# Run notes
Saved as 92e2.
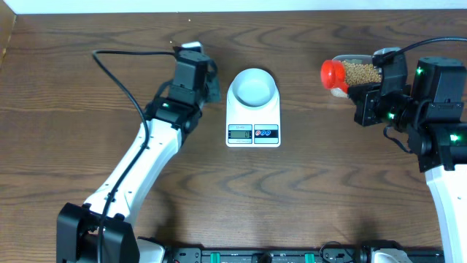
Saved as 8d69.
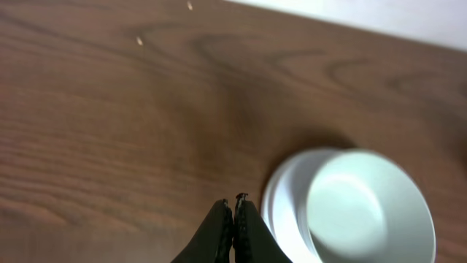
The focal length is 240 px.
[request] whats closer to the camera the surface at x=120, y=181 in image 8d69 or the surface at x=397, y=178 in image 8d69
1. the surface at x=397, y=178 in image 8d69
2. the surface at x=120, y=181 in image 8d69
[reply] 1
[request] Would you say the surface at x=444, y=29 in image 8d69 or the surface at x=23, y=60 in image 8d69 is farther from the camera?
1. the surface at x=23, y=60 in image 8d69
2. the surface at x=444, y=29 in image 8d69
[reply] 2
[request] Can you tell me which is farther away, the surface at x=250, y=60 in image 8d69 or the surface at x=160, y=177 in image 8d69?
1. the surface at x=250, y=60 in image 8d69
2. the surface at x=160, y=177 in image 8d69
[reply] 1
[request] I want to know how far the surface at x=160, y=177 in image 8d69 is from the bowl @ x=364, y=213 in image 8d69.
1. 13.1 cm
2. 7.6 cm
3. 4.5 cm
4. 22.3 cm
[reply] 4
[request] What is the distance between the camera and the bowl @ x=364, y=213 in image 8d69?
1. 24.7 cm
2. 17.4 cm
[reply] 1
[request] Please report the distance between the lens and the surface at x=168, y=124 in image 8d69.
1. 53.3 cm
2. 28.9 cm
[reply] 2
